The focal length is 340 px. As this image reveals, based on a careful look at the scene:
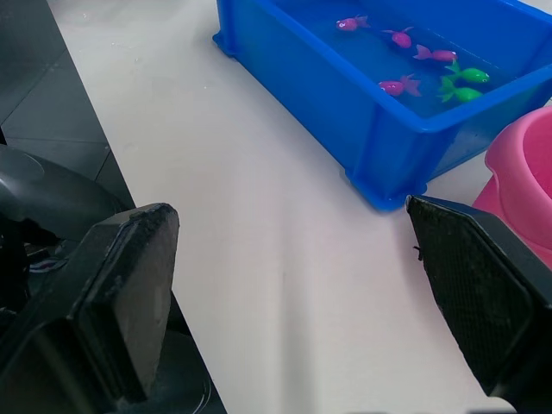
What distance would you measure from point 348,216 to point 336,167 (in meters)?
0.045

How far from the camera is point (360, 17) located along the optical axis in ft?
1.258

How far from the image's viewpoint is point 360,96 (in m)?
0.216

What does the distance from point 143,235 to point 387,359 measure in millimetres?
162

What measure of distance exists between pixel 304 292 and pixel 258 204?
2.86 inches

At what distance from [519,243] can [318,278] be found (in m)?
0.154

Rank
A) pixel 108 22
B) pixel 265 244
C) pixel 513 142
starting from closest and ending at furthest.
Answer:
pixel 513 142 < pixel 265 244 < pixel 108 22

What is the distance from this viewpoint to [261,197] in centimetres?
24.8

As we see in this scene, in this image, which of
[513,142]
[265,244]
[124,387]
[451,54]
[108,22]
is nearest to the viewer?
[124,387]

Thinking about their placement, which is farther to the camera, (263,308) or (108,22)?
(108,22)

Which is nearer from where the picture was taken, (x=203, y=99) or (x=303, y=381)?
(x=303, y=381)

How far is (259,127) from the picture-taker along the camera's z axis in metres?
0.296

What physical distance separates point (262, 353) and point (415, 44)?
327mm

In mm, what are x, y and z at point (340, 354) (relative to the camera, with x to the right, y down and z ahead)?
(35, 82, 185)

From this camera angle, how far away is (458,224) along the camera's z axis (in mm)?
72

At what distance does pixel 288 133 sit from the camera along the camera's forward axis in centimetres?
29.0

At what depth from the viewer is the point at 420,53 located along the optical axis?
32.9 cm

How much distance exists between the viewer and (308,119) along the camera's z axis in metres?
0.286

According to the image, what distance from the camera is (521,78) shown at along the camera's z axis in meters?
0.213

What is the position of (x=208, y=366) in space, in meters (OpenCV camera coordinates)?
(-0.037, 0.089, 0.184)

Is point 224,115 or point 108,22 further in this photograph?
point 108,22

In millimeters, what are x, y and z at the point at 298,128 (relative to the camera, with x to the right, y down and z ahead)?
(19, -66, 294)
